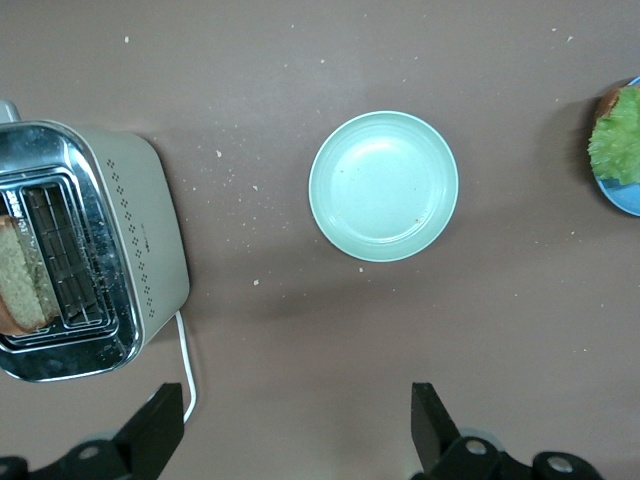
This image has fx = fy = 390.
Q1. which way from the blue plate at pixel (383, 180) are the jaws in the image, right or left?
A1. left

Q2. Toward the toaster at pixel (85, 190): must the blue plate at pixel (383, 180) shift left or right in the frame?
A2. left

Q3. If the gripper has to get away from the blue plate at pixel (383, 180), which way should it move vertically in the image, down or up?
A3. down

